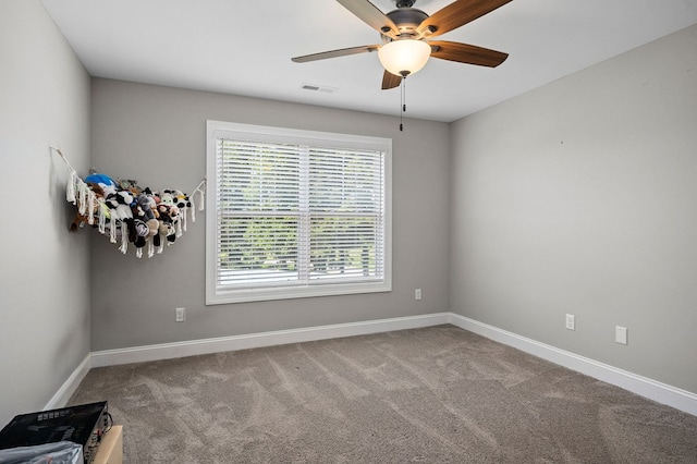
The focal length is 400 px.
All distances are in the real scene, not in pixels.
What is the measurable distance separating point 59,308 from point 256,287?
171 cm

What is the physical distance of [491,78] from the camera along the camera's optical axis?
3506 millimetres

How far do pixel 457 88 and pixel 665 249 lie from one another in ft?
6.97

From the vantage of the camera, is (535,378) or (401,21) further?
(535,378)

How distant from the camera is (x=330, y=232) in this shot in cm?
439

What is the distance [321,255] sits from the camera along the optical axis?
436cm

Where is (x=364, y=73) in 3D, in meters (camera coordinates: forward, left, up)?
(3.38, -0.13, 1.35)

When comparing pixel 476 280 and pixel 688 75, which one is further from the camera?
pixel 476 280

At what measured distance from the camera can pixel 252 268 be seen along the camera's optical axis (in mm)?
4020

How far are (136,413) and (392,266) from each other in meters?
2.92

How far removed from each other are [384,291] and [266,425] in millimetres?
2401

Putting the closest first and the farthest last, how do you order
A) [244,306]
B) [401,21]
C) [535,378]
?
[401,21], [535,378], [244,306]

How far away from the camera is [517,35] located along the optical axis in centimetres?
271

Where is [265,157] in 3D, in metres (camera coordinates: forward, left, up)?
(4.05, 0.85, 0.76)

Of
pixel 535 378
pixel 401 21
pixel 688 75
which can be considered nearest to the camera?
pixel 401 21

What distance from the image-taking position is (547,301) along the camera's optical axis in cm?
368

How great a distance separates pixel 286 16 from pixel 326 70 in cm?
86

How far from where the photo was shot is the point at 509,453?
84.8 inches

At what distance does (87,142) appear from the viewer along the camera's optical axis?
132 inches

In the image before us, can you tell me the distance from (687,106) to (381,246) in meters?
2.93

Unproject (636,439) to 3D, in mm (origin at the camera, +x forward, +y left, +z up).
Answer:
(2299, -1663, -1197)

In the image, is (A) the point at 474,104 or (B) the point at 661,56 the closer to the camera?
(B) the point at 661,56

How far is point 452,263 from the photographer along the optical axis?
16.2 ft
